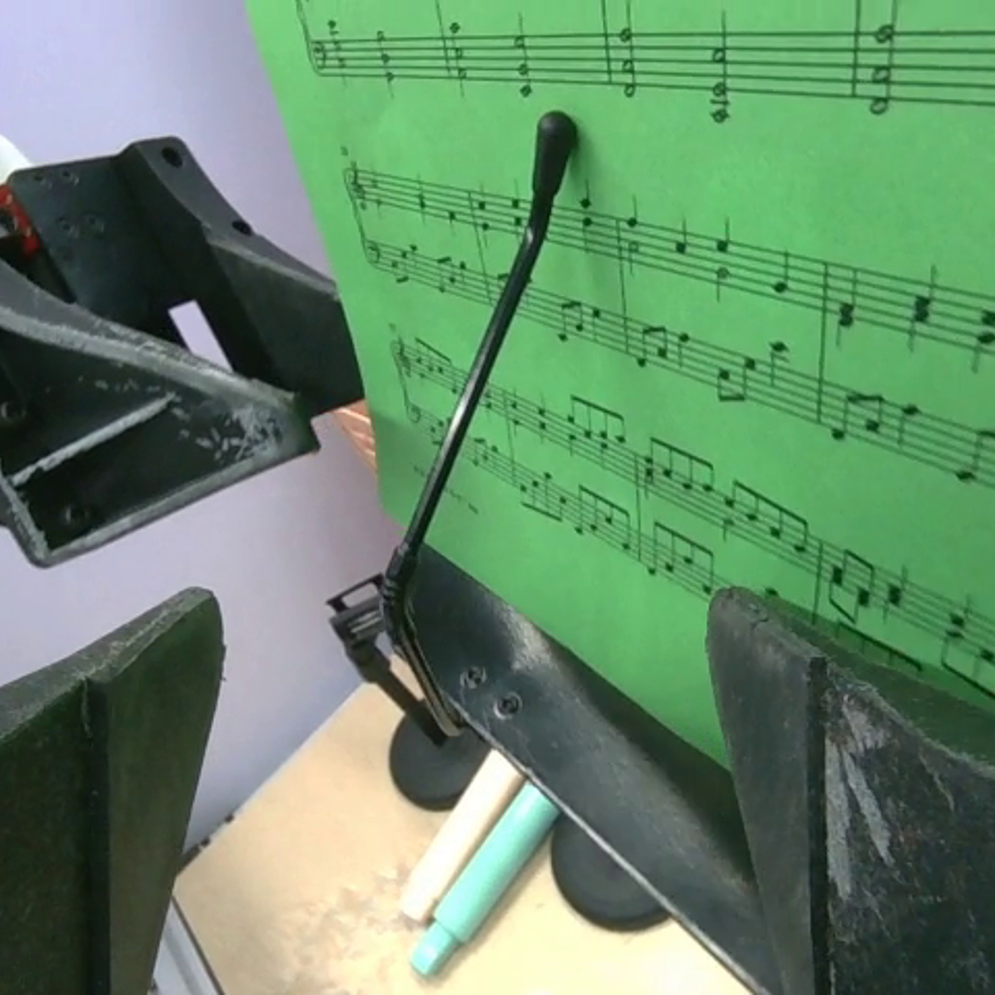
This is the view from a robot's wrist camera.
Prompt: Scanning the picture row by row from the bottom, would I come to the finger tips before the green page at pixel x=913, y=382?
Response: yes

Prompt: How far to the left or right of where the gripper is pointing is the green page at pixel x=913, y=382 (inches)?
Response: 2.2 inches right

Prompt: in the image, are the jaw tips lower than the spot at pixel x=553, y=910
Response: no

